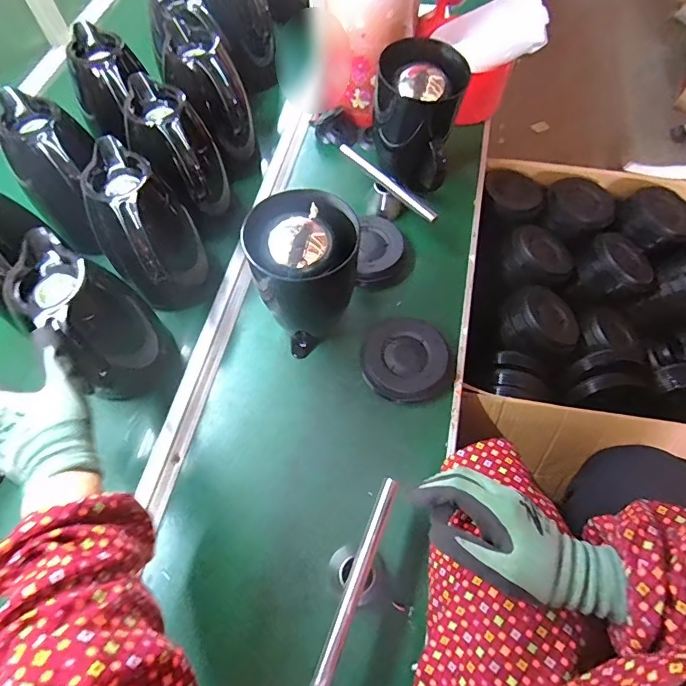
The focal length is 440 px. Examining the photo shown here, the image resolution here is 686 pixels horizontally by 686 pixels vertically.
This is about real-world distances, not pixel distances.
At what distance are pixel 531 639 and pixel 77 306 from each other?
0.535 m

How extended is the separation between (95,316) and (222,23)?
68.8cm

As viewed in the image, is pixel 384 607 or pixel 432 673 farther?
pixel 384 607

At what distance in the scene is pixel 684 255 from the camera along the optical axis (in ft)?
2.509

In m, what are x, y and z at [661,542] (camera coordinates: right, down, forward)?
(0.249, 0.156, 0.345)

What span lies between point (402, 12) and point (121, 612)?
2.716ft

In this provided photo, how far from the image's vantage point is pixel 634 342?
77.5 centimetres

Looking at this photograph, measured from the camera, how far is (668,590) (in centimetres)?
31.9

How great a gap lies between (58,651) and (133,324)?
35.8 centimetres

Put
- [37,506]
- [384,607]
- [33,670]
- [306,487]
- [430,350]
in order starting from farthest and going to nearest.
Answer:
[430,350]
[306,487]
[384,607]
[37,506]
[33,670]

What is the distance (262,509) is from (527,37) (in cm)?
88.8

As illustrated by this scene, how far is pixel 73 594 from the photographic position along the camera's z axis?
288mm

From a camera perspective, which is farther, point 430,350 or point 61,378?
point 430,350

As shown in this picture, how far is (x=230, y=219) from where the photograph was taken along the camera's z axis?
2.453 ft

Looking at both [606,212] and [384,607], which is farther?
[606,212]

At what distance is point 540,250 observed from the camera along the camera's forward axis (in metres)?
0.765

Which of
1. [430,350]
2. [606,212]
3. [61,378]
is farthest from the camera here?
[606,212]

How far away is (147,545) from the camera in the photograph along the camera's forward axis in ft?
1.254

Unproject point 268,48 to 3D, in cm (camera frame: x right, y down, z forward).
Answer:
(-14.3, -56.3, 84.3)

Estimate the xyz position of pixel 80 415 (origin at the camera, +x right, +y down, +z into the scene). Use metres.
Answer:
(-0.233, 0.064, 0.391)

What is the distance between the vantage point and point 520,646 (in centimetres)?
37.9

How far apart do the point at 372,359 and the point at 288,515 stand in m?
0.223

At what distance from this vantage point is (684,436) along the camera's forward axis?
0.610 meters
